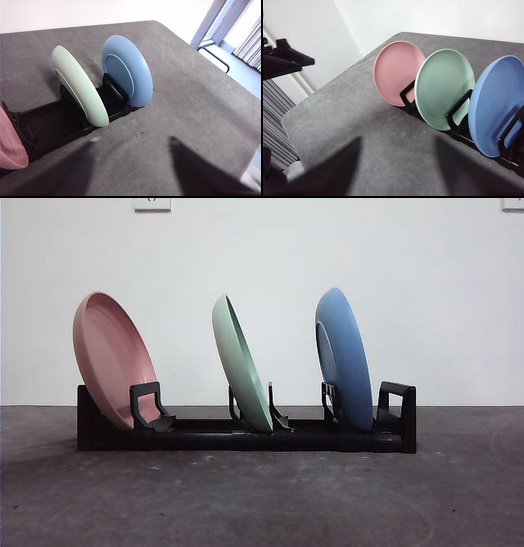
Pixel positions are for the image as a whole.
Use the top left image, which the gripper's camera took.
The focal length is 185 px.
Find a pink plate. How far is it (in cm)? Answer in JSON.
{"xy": [11, 143], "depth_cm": 33.2}
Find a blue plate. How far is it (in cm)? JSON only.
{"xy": [127, 70], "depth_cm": 41.1}
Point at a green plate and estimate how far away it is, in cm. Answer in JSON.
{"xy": [80, 90], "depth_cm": 32.5}
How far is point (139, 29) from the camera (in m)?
0.95
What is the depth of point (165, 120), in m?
0.57
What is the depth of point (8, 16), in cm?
58.5
